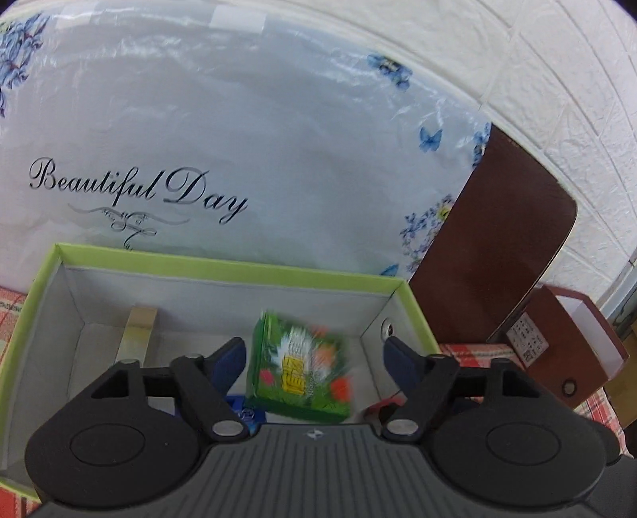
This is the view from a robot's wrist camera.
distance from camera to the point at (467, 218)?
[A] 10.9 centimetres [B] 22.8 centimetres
[B]

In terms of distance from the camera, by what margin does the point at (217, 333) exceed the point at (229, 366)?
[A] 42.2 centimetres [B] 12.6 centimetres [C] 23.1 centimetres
[B]

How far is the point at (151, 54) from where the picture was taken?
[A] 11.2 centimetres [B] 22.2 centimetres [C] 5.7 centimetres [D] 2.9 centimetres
[A]

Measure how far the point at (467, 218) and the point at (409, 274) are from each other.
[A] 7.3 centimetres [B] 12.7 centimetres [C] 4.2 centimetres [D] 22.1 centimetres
[A]

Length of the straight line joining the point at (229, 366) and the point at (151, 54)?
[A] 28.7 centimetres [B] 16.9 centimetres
[B]

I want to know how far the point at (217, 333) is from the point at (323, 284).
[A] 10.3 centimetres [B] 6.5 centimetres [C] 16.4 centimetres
[A]

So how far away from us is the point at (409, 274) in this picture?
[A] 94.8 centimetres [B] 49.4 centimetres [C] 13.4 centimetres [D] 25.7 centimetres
[D]

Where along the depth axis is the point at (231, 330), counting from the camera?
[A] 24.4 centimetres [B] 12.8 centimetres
[A]

